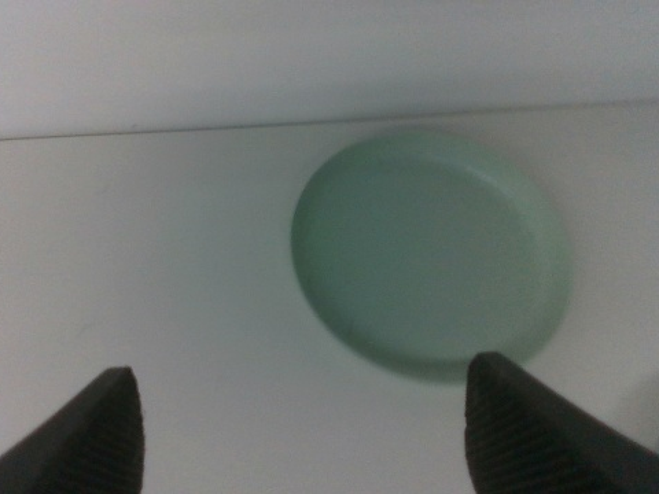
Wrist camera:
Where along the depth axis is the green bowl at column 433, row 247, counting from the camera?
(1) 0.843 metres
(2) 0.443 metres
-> 2
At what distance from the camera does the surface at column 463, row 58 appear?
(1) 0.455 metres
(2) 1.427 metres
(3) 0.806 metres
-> 1
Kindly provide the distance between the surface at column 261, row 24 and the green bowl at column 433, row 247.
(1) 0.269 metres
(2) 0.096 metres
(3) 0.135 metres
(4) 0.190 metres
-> 4
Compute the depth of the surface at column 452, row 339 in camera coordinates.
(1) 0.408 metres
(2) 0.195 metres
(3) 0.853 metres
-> 1
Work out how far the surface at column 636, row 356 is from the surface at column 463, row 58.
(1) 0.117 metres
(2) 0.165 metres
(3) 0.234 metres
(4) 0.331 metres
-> 3
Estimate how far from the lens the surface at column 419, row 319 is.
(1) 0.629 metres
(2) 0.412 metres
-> 2
